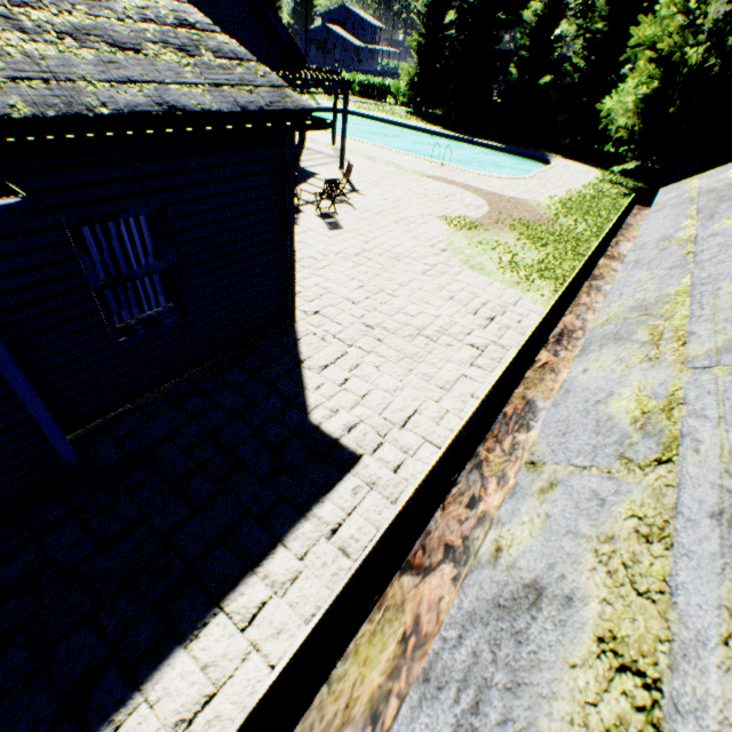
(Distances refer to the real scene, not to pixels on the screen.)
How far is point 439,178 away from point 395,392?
14.8 meters

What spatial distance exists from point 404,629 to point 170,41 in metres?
5.64

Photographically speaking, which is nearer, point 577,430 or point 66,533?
point 577,430

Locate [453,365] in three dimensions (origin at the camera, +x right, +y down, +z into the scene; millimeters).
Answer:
(1610, -11, 6734)

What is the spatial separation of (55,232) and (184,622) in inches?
156

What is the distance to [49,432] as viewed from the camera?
3891 millimetres

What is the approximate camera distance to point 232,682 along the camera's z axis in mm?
3125

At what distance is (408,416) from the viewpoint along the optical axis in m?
5.65

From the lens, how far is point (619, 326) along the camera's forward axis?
135 centimetres

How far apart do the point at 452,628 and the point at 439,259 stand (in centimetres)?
1042

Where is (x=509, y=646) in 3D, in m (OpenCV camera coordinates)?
(0.22, 0.42, 0.55)

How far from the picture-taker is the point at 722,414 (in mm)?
781

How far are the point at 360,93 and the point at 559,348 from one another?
50188 millimetres

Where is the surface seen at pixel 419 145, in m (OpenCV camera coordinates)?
(4.30, -17.81, 29.61)

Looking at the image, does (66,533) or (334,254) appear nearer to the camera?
(66,533)

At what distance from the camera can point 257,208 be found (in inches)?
213

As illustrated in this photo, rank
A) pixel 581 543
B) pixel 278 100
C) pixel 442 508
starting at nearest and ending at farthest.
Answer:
pixel 581 543, pixel 442 508, pixel 278 100

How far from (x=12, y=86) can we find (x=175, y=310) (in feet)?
9.17

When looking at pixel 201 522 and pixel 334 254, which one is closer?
pixel 201 522

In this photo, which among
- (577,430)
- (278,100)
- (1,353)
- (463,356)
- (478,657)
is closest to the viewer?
(478,657)

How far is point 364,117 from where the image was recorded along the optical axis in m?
31.2

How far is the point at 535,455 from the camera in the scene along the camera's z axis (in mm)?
910

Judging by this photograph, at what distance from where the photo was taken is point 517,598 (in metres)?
0.61
